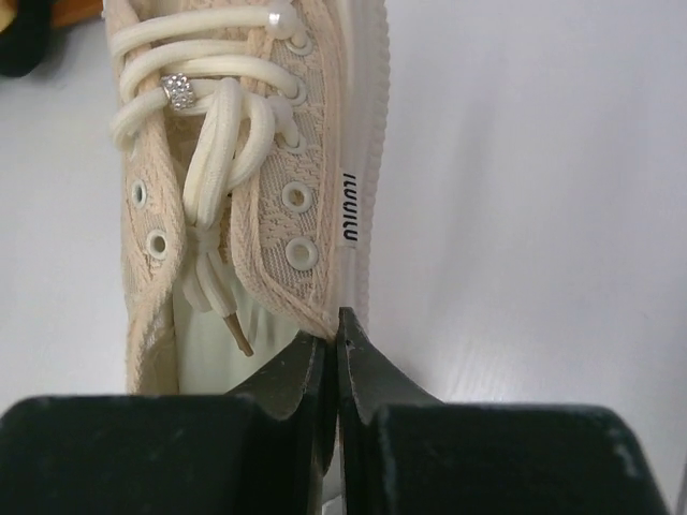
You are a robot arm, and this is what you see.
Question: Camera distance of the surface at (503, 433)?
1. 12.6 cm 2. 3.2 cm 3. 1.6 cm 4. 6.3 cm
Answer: 2

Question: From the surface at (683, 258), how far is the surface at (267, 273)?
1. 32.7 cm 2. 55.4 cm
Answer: 1

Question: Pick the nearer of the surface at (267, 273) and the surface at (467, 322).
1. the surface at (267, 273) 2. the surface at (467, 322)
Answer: 1

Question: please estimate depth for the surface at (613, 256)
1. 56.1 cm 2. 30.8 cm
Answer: 2

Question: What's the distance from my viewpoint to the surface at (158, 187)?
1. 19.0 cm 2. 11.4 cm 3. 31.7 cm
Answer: 2

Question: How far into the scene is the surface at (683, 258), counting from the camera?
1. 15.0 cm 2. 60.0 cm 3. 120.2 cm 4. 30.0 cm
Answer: 4

